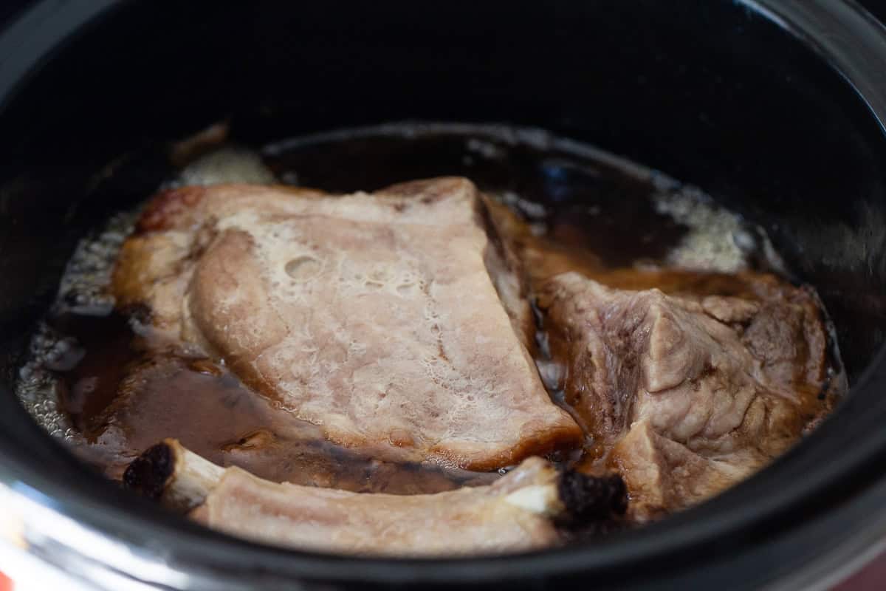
**Question:** Estimate, in the real 3D scene, the distance from the spot at pixel (388, 430) to the cooked pork rib @ (373, 514).
1) 10.6 cm 2) 5.2 cm 3) 21.4 cm 4) 43.2 cm
**Answer:** 2

**Question:** Now find how far the spot at pixel (821, 127) is from the spot at pixel (237, 363).
1) 9.2 cm 2) 13.8 cm 3) 31.2 cm 4) 20.7 cm
**Answer:** 4

**Question:** Give me the depth of the cooked pork rib @ (373, 514).
1) 37.3 cm 2) 17.9 cm
**Answer:** 1

**Question:** Can you tell how far the spot at pixel (841, 163) is from the camera?
1) 27.0 cm 2) 47.7 cm 3) 84.2 cm 4) 148.8 cm
**Answer:** 2

